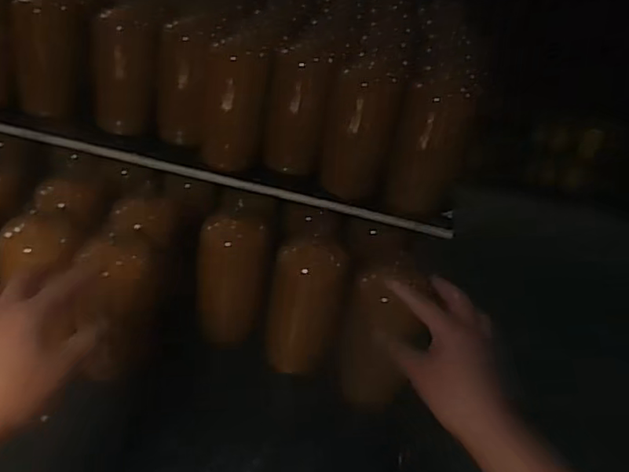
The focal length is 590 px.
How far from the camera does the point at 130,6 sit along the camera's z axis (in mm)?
732

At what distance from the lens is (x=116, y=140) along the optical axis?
2.694 feet

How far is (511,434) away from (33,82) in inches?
29.11

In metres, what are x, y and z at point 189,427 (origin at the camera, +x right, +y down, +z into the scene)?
(-0.133, 0.199, 0.632)

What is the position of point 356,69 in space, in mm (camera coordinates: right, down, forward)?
(49, -203, 700)

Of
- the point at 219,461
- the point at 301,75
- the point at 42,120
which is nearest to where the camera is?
the point at 219,461

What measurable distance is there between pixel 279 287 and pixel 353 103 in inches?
9.40

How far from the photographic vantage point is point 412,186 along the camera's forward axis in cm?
76.6

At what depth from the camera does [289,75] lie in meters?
0.731

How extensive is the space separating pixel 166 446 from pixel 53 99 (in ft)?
1.656

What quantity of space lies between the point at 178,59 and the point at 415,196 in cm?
36.3

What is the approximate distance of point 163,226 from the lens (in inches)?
27.37

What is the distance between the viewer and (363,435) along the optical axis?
0.676m

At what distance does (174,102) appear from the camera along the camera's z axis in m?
0.788

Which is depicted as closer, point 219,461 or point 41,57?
point 219,461

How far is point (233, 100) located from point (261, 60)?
0.201ft

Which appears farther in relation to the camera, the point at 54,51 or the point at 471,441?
the point at 54,51

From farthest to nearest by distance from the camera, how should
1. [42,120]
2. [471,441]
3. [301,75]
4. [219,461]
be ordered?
[42,120] → [301,75] → [219,461] → [471,441]

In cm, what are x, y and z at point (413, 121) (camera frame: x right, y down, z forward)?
(11.8, -14.1, 71.2)

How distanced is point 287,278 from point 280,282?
0.45 inches

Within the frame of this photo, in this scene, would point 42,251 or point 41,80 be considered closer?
point 42,251

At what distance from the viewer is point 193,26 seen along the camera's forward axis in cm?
74.6

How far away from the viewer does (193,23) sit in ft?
2.448
